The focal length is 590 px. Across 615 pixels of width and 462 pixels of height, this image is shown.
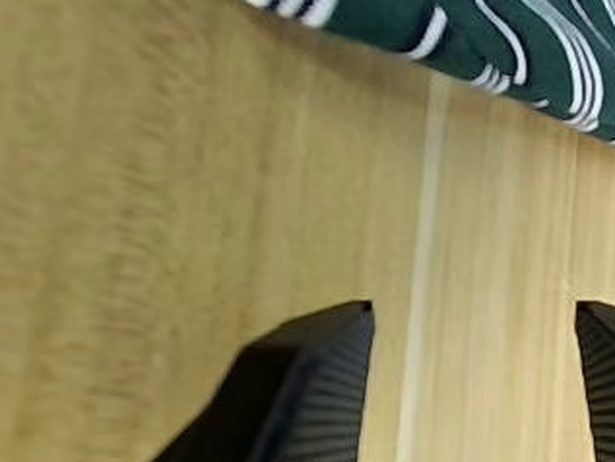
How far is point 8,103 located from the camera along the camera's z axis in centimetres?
9.8

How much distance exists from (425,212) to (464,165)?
0.019m

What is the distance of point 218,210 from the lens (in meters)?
0.113

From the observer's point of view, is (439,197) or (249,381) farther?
(439,197)

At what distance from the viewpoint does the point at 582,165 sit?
18.1 cm

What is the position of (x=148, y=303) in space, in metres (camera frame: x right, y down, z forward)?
(-0.027, 0.013, 0.106)

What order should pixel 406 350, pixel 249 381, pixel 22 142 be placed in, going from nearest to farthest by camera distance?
1. pixel 249 381
2. pixel 22 142
3. pixel 406 350

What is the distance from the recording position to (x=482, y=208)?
15.5 cm

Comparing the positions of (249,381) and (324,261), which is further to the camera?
(324,261)

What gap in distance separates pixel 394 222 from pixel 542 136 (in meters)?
0.065

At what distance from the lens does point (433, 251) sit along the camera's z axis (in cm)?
14.5

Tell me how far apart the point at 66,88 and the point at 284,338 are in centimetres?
5.4

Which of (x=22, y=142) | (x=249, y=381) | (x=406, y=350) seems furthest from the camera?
(x=406, y=350)

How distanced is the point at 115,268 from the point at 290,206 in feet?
0.113

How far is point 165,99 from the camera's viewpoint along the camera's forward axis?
0.356ft

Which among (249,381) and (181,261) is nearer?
(249,381)

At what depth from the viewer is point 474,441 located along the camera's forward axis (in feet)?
0.494

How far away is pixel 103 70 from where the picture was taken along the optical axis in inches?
4.10

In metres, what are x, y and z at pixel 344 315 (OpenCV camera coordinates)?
(0.006, 0.013, 0.089)

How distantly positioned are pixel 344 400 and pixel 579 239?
0.130 metres

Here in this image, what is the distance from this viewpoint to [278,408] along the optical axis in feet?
0.214

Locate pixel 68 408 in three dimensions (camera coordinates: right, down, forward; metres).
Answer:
(-0.037, 0.028, 0.100)

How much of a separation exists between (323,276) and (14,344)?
0.055 meters
